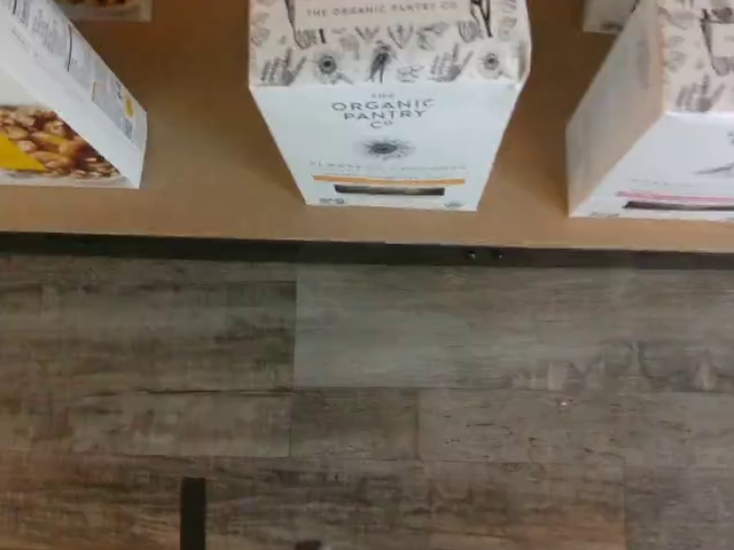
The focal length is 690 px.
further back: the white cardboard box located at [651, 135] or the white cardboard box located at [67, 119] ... the white cardboard box located at [67, 119]
